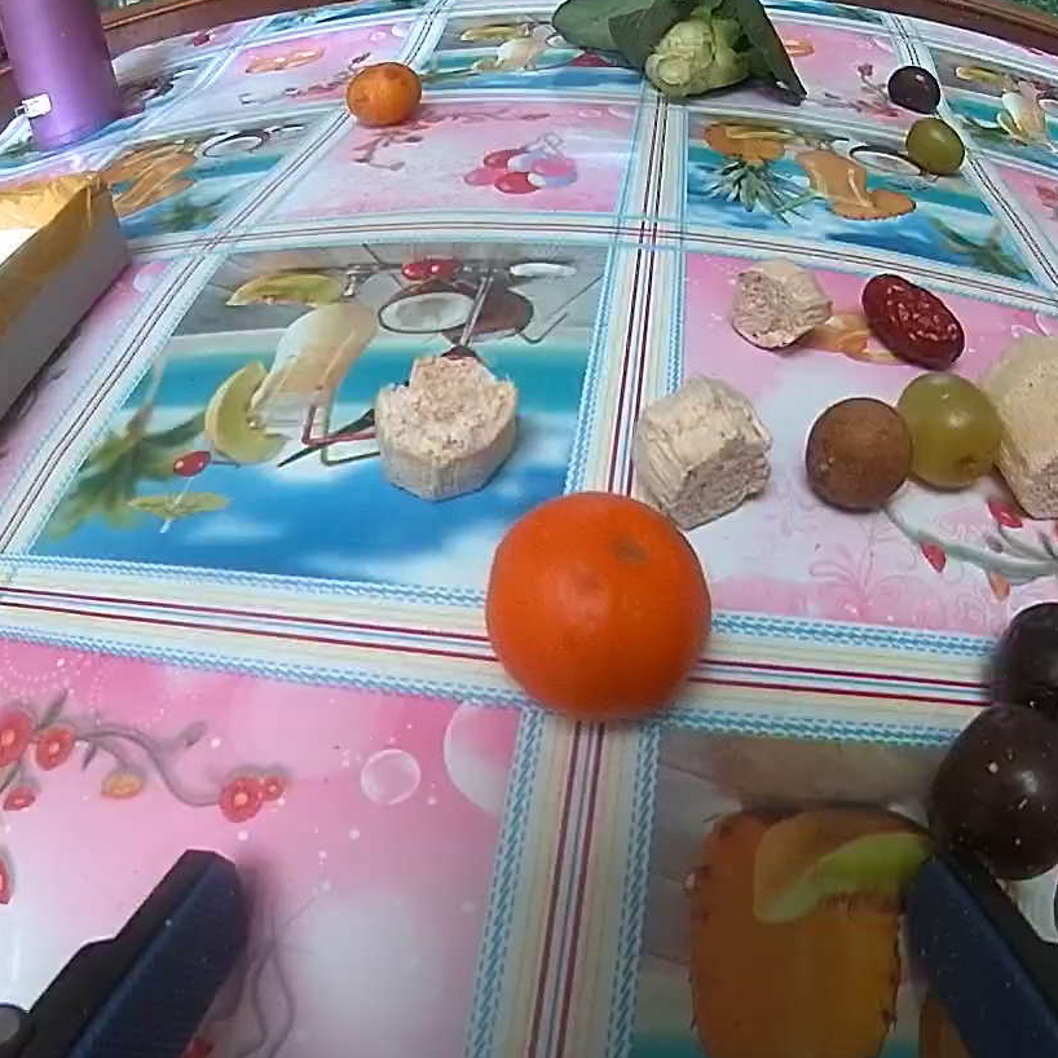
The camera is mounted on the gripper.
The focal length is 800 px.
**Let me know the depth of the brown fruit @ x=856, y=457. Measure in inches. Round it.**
Maybe 6 in.

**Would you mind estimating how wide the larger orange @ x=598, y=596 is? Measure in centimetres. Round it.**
Roughly 3 cm.

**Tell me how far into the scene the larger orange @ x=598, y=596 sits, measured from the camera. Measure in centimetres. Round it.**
I'd estimate 11 cm.

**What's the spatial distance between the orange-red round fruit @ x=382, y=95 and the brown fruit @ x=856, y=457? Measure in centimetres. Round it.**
Roughly 27 cm in a straight line.

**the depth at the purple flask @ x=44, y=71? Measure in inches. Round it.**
Roughly 12 in.

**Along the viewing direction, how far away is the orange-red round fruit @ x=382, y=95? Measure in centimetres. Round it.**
27 cm, roughly.

